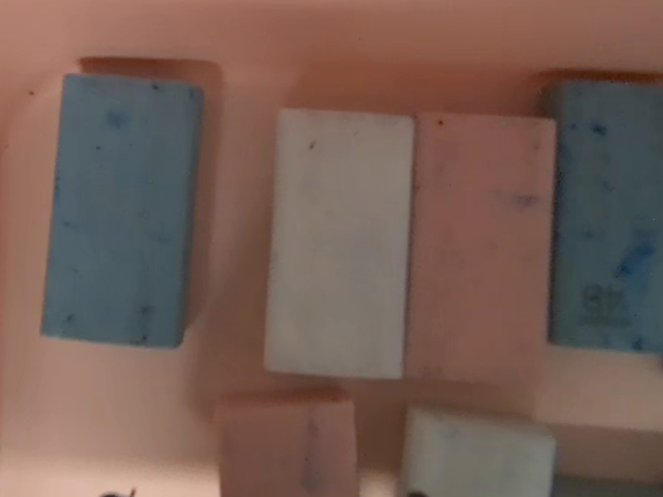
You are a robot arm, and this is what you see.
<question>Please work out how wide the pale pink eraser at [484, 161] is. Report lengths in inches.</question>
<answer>1.0in</answer>
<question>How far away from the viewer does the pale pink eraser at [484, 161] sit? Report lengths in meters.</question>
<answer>0.110m</answer>
